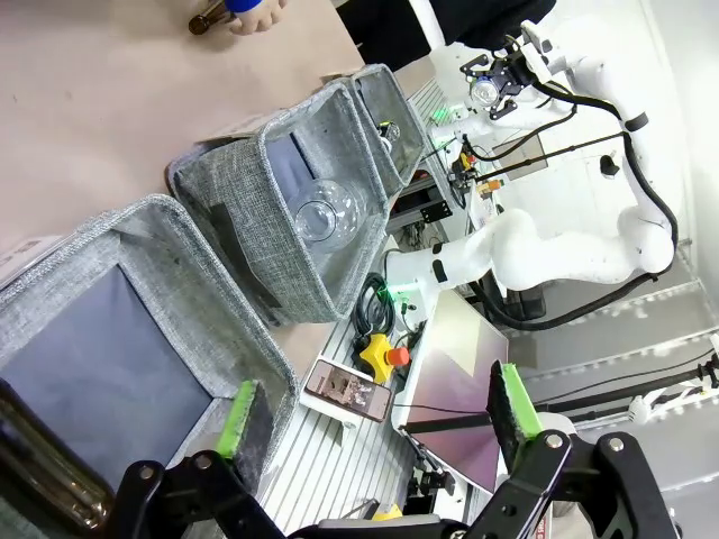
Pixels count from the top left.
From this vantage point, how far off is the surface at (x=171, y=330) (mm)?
Around 337 mm
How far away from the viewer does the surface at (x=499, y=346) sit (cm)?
Around 129.0 cm
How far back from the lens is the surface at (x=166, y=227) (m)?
Around 0.301 m
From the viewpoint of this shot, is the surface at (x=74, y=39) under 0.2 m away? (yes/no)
No
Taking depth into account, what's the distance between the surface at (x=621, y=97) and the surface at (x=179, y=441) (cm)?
Around 86.5 cm
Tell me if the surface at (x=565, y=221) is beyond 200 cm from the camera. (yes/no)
Yes
